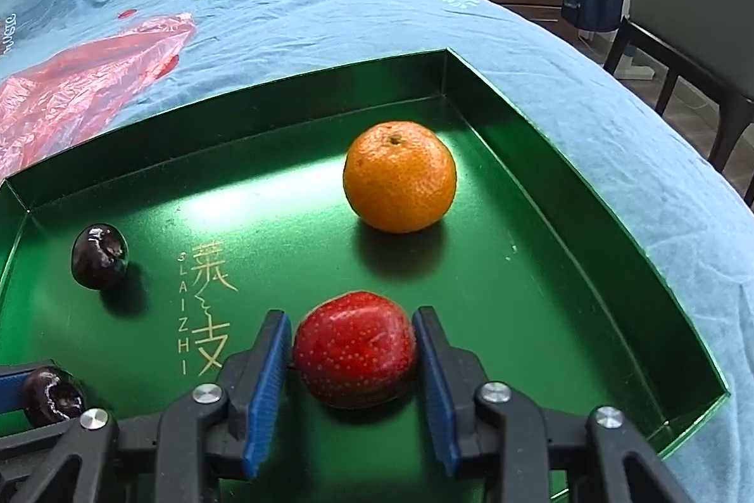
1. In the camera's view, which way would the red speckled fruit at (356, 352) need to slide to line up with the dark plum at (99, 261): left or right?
left
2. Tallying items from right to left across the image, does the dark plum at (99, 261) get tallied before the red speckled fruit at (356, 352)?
no
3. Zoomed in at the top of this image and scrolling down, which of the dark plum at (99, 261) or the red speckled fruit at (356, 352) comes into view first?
the dark plum
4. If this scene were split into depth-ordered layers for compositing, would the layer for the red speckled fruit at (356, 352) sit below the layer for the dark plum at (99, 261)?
no
